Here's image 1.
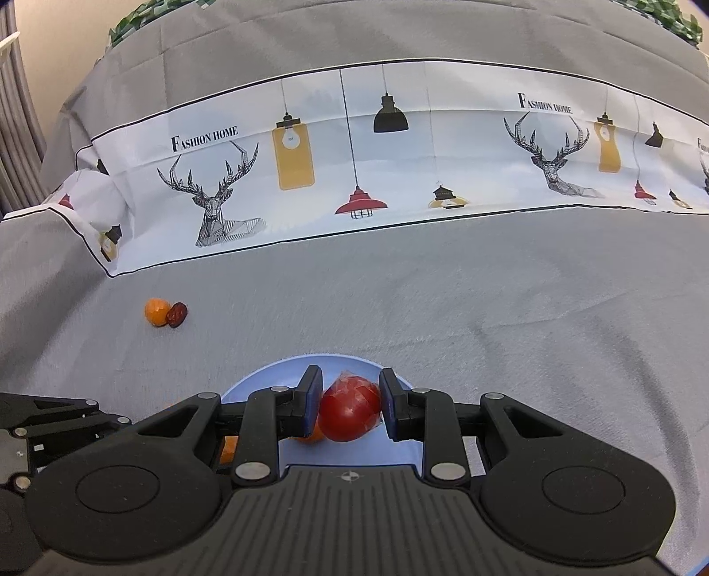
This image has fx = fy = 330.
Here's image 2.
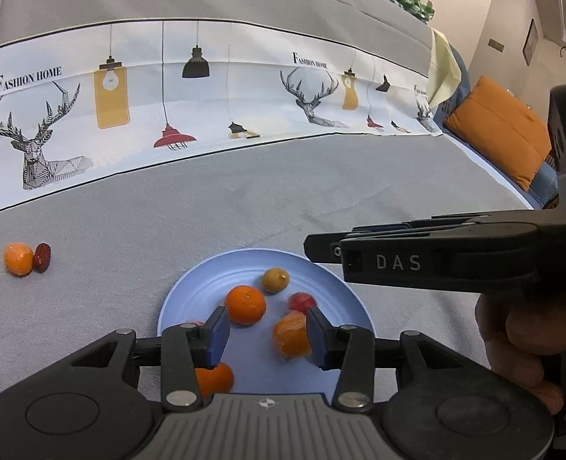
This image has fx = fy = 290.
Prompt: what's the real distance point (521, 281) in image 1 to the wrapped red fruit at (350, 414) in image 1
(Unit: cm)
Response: roughly 31.0 cm

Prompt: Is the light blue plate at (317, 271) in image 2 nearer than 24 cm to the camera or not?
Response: no

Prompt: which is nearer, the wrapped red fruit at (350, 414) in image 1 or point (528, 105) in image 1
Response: The wrapped red fruit at (350, 414) in image 1 is the nearer one.

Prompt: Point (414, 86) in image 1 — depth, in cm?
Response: Approximately 44.9 cm.

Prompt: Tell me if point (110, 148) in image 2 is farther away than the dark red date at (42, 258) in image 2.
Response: yes

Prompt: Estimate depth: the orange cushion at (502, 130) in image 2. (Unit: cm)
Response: It's 99.8 cm away.

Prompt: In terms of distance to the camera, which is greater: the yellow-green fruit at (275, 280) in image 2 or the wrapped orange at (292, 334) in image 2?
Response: Probably the yellow-green fruit.

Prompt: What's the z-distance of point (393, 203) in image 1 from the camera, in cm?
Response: 50.1 cm, roughly.

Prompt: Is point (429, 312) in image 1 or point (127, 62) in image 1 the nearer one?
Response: Point (429, 312) in image 1 is nearer the lens.

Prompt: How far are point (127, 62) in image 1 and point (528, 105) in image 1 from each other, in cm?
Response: Around 75.1 cm, point to point.

